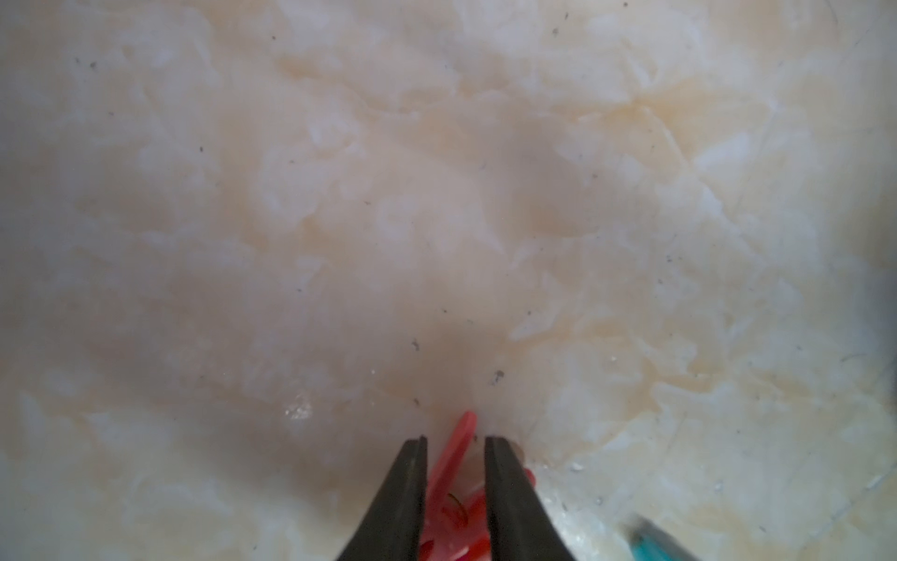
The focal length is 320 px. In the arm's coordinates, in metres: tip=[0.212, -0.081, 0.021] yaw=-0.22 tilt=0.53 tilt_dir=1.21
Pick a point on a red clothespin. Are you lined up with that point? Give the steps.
Red clothespin: pixel (454, 457)
Spot straight below the gripper: (450, 433)
Offset right in the picture ≈ 0.002 m
Offset up in the picture ≈ -0.007 m
Picture right, in the arm's axes = (cos(yaw), sin(yaw)) = (cos(-0.22), sin(-0.22)) = (0.976, -0.218)
Picture up, in the arm's axes = (-sin(yaw), cos(yaw)) = (0.218, 0.976)
Move = offset right × picture right + offset up × picture up = 0.002 × (0.976, -0.218) + (-0.007) × (0.218, 0.976) = (0.000, -0.007) m
Target = tip + move = (0.212, -0.081) + (0.000, -0.007) = (0.212, -0.088) m
Length of the move = √(0.000² + (-0.007)²) = 0.007 m
Lined up (within 0.02 m)? 0.007 < 0.02, so yes
